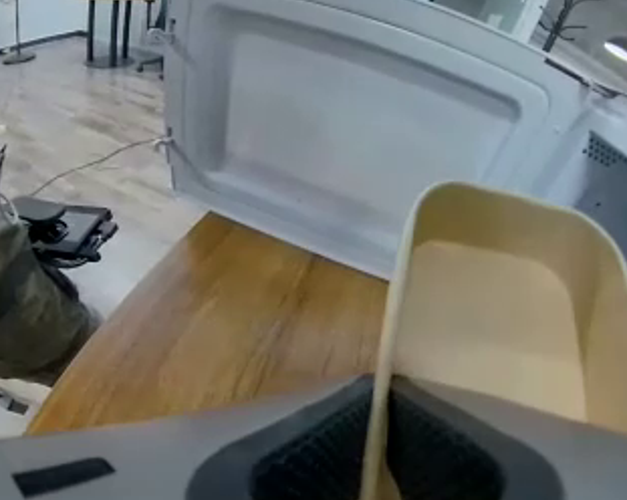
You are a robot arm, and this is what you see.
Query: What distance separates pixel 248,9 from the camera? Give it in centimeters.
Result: 20.0
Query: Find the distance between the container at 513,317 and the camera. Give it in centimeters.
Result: 13.8
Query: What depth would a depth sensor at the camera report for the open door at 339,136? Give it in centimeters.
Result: 24.8
